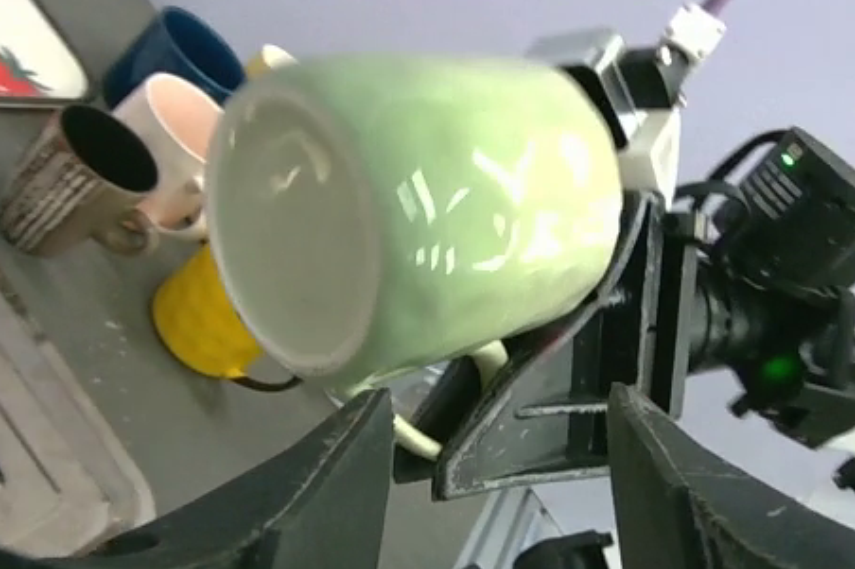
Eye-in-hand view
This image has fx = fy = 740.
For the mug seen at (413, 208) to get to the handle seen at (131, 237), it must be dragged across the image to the left.
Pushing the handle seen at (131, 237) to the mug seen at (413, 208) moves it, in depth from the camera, closer
